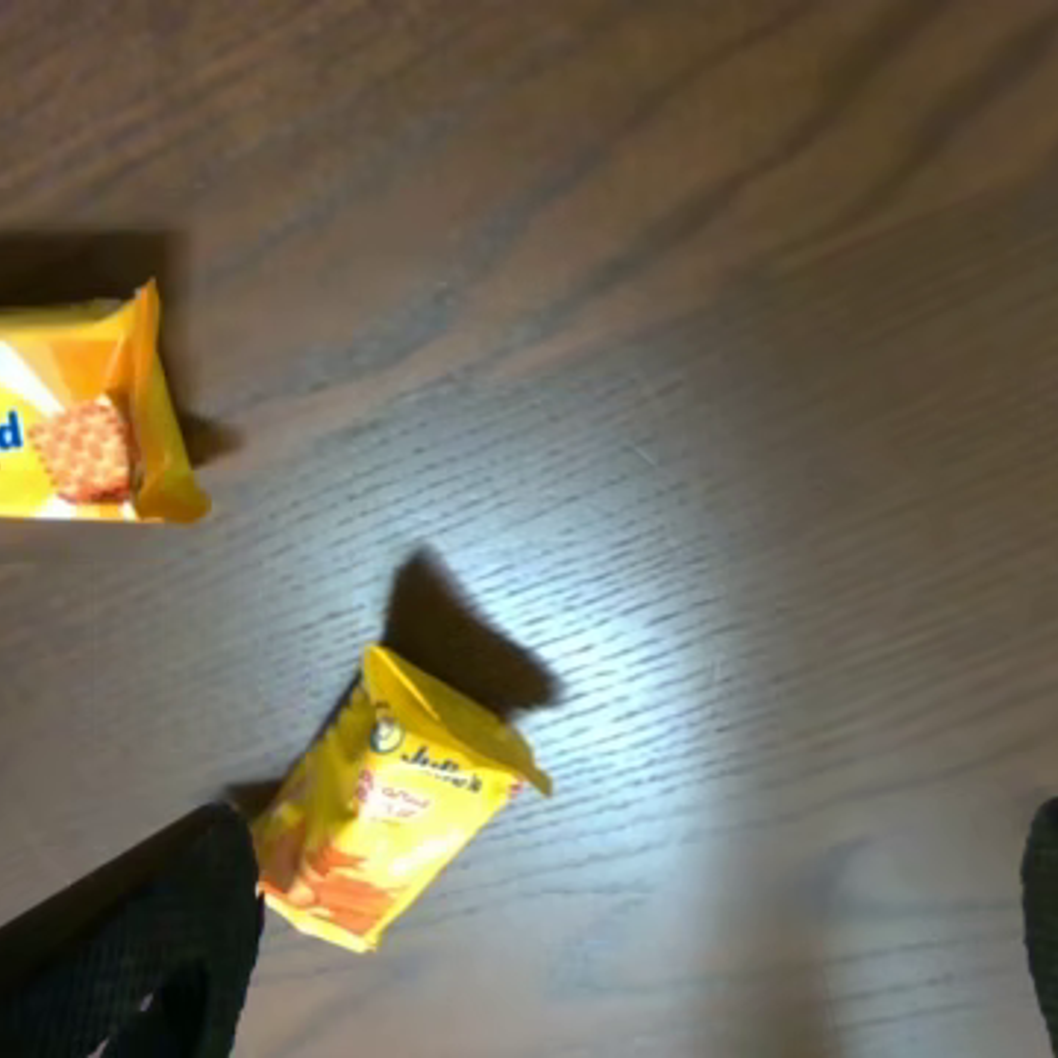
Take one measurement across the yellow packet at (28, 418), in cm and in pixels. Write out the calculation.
Physical span: about 4.8 cm
Opposite edges: (16, 310), (39, 515)
Span in pixels = sqrt((39 - 16)^2 + (515 - 310)^2) = 206 px
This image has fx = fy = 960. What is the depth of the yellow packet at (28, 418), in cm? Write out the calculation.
Distance = focal length * physical span / span in pixels = 960 * 4.8 / 206 = 22.4 cm
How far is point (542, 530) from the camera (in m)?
0.26
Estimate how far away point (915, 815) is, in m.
0.30
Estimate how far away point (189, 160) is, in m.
0.21
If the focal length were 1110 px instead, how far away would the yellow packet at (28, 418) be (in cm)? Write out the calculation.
Distance = focal length * physical span / span in pixels = 1110 * 4.8 / 206 = 25.9 cm
